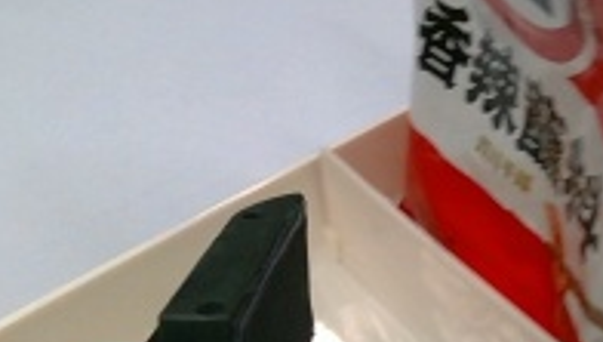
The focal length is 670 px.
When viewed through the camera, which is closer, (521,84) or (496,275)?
(521,84)

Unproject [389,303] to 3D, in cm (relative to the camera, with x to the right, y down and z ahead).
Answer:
(3.4, 5.0, 25.1)

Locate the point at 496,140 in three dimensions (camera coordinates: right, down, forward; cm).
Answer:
(5.9, -0.9, 19.6)

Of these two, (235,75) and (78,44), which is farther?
(78,44)

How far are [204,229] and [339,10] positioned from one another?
24.1 cm

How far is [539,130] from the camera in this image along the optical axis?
17.3 cm

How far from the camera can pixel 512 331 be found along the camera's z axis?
0.20m

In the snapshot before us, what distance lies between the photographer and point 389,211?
0.739ft

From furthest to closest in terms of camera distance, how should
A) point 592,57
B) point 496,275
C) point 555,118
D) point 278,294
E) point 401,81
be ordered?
point 401,81 → point 496,275 → point 555,118 → point 592,57 → point 278,294

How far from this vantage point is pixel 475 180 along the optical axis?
0.21m

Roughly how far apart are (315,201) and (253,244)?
0.17 m

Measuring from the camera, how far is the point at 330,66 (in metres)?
0.39

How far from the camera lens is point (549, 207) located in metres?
0.18

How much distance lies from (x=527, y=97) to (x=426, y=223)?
0.08 m

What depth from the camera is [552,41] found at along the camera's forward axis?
0.15 meters

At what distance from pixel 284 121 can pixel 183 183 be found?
0.203ft

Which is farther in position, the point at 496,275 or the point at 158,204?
the point at 158,204

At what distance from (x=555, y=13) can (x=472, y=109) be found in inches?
2.27

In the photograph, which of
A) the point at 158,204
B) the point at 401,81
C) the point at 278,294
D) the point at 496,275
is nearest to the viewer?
the point at 278,294

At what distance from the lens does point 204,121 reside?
0.36m

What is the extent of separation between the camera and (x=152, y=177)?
1.096 feet

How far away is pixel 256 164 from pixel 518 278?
16.3 centimetres

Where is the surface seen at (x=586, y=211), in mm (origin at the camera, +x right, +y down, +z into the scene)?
(71, 10, 158)
